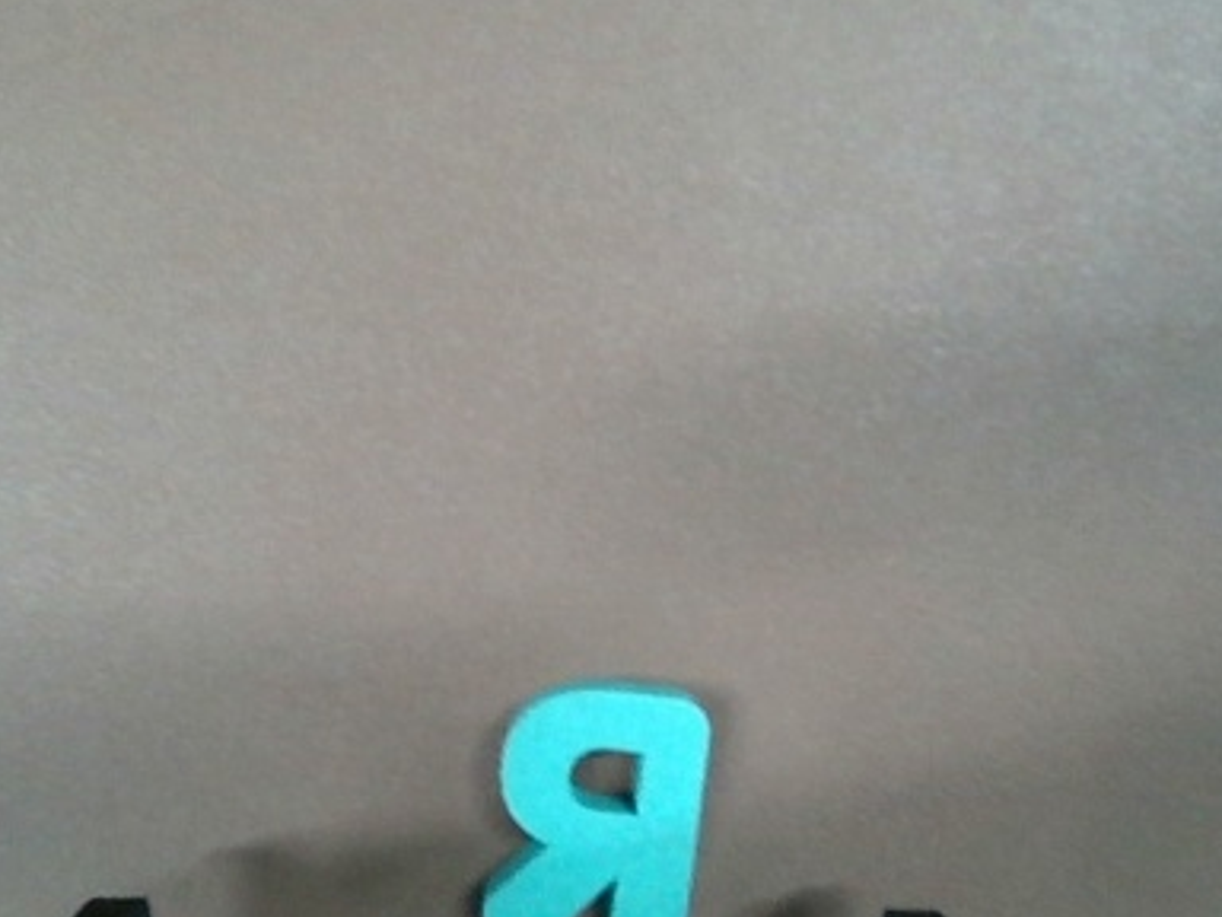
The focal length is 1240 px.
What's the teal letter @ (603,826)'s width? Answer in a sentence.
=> The teal letter @ (603,826) has a width of 24 millimetres.
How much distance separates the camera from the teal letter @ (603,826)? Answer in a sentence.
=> As far as I can tell, the teal letter @ (603,826) is 153 millimetres from the camera.
